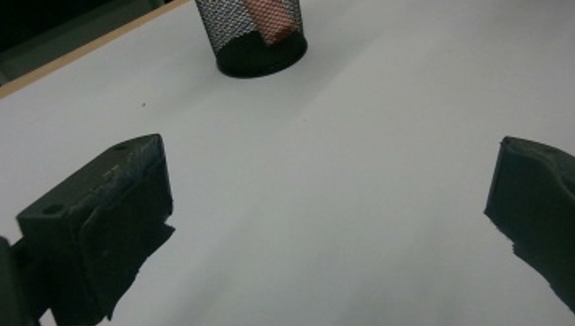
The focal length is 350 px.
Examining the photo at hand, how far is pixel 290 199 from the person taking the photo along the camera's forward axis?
18.9cm

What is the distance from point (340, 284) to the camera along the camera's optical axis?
5.81 inches

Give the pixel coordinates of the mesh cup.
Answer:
(250, 21)

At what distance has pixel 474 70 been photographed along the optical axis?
24.2 centimetres

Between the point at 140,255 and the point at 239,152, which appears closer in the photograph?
the point at 140,255

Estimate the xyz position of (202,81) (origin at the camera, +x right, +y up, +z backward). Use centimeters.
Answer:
(-7.4, 7.1, -30.9)

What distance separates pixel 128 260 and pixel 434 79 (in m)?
0.230

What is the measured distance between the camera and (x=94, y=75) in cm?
36.5

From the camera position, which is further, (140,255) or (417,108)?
(417,108)

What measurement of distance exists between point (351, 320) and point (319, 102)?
0.508 feet

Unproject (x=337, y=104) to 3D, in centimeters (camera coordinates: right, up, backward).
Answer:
(3.5, 4.1, -24.4)

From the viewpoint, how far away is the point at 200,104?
28.0 centimetres

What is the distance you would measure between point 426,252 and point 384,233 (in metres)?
0.020

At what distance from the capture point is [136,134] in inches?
10.44

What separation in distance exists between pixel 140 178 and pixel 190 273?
97mm

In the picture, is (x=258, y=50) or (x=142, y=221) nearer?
(x=142, y=221)

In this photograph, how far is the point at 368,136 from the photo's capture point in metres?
0.213

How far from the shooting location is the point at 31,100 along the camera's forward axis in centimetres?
34.7
